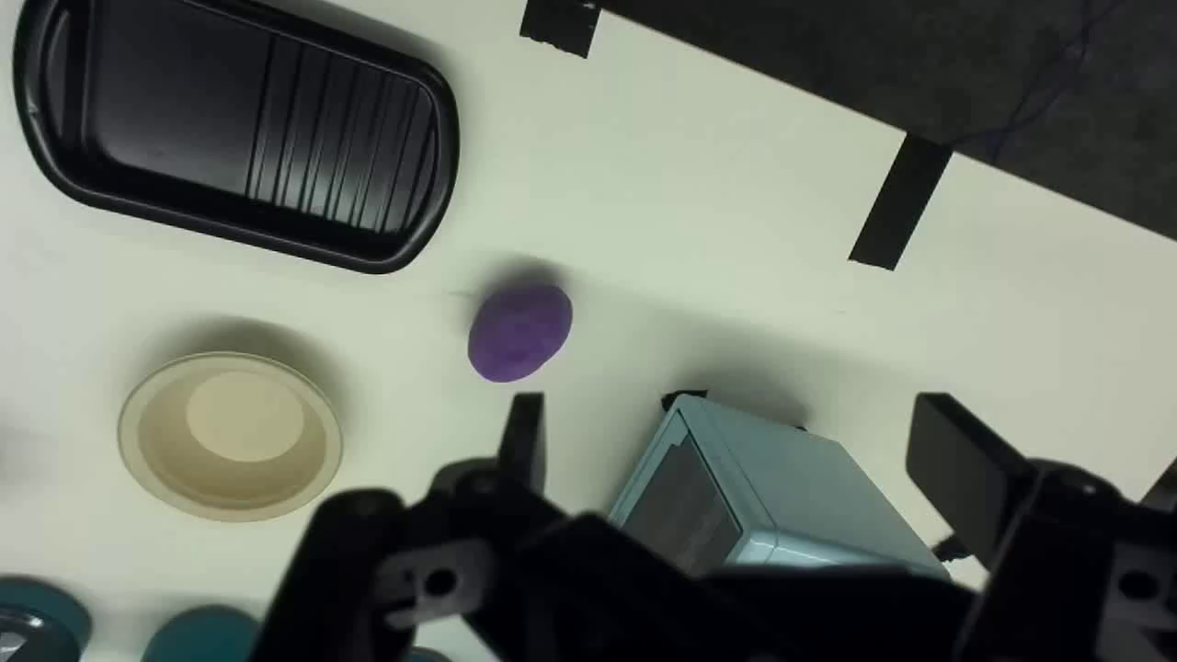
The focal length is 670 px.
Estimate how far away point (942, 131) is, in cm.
137.0
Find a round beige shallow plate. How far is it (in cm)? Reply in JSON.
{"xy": [231, 444], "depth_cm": 55.5}
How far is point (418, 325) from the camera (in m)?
0.541
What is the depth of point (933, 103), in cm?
133.9
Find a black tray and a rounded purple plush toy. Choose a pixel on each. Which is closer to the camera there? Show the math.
Black tray: pixel (226, 122), depth ~ 44.3 cm
Rounded purple plush toy: pixel (520, 327), depth ~ 49.7 cm
Depths: 44.3 < 49.7
Answer: black tray
